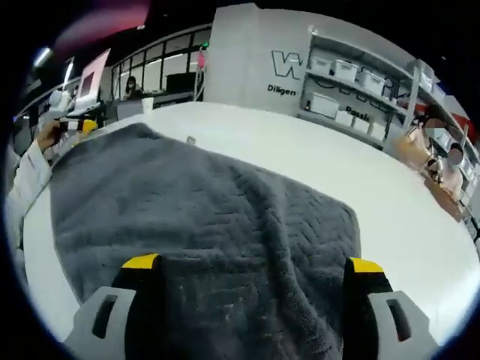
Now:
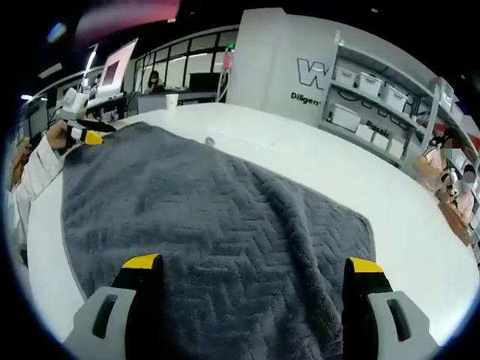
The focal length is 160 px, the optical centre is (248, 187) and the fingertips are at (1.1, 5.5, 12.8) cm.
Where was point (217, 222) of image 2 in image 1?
[192, 217]
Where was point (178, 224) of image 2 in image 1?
[157, 222]
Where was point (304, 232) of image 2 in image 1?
[277, 222]
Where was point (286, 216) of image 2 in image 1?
[262, 208]
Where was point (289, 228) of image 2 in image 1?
[264, 219]
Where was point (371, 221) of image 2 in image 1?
[355, 210]
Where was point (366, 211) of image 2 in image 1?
[350, 199]
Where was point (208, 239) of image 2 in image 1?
[183, 234]
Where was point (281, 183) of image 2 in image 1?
[258, 175]
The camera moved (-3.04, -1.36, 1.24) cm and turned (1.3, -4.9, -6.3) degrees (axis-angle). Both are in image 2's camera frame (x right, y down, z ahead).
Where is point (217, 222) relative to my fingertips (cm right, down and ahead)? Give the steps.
Match in image 1: (192, 217)
Lens distortion: too large to triangulate
Estimated depth ≈ 17.0 cm
Right of the camera ≈ -3.4 cm
Down from the camera ≈ 3.9 cm
Offset = (right, down, depth) - fingertips = (-3.4, 3.9, 17.0) - (1.1, 5.5, 12.8) = (-4.5, -1.6, 4.2) cm
If I closed now, would that point be between the fingertips? no
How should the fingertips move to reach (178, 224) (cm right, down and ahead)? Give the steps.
Match in image 1: (157, 222)
Lens distortion: too large to triangulate
Estimated depth ≈ 15.7 cm
Right of the camera ≈ -7.5 cm
Down from the camera ≈ 4.0 cm
Offset = (right, down, depth) - fingertips = (-7.5, 4.0, 15.7) - (1.1, 5.5, 12.8) = (-8.6, -1.5, 2.9) cm
If I closed now, would that point be between the fingertips? no
